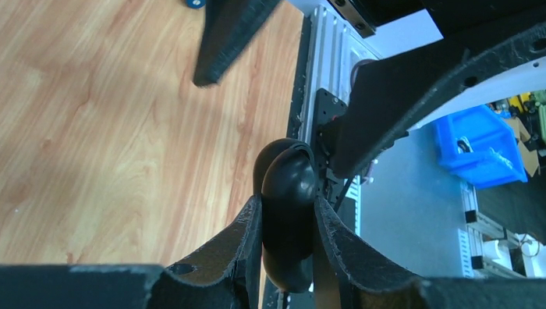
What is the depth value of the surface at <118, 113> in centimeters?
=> 36.7 cm
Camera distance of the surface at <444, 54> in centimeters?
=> 16.7 cm
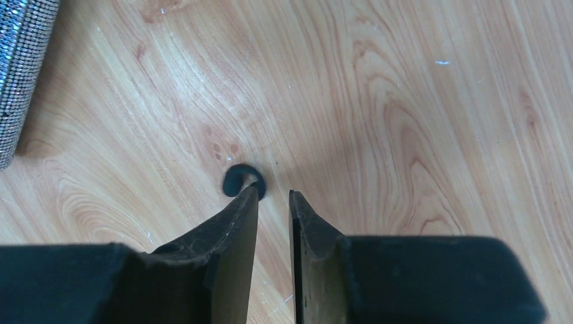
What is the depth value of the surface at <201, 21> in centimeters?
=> 16.3 cm
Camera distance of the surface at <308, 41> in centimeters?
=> 16.3 cm
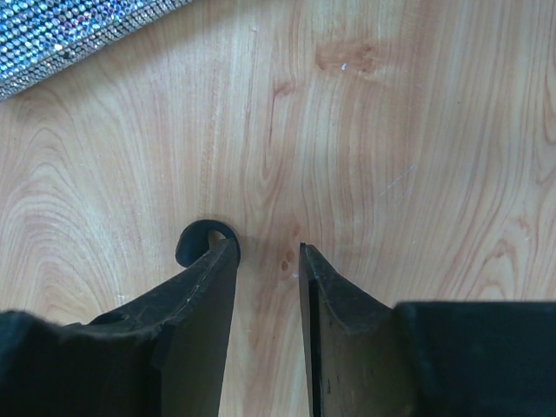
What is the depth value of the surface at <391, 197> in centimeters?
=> 16.6 cm
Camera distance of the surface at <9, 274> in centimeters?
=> 15.7 cm
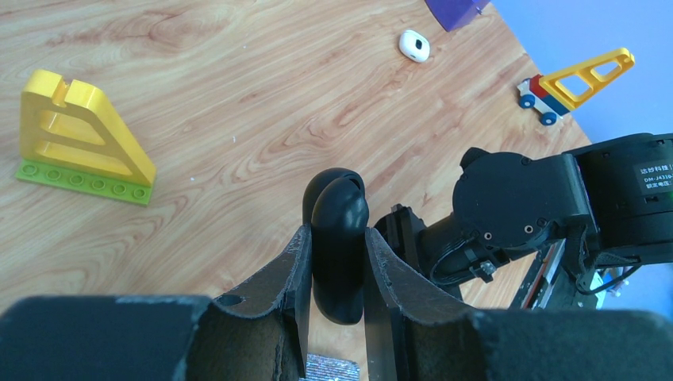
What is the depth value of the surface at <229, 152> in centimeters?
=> 37.0 cm
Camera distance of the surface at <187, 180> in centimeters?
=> 34.2 cm
